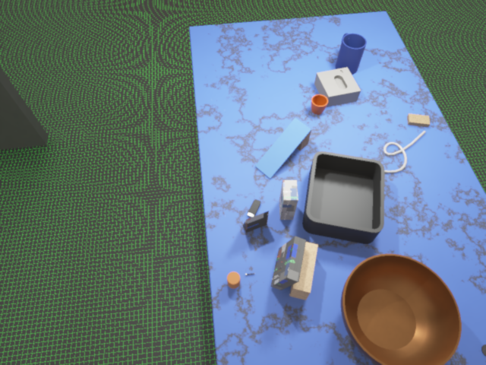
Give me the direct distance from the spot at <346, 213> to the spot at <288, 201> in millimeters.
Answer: 174 mm
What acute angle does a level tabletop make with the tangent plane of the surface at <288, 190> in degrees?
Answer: 0 degrees
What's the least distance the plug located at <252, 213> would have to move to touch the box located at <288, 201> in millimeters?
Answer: 45 mm
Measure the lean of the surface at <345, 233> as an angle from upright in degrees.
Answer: 0 degrees
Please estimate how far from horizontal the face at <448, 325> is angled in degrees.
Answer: 73 degrees
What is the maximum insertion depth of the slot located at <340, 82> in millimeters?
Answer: 12 mm
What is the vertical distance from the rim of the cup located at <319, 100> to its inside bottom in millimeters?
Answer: 37 mm
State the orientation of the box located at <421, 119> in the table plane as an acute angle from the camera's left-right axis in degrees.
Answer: 9 degrees
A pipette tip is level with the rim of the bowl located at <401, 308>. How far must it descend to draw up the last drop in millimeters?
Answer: 81 mm
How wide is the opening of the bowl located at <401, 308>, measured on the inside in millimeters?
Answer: 207 mm
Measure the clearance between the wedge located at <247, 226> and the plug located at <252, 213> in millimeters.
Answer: 9 mm
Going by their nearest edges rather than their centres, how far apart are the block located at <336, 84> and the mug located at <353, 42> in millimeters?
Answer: 15 mm
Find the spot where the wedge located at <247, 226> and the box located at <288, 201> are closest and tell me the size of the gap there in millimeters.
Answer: 33 mm
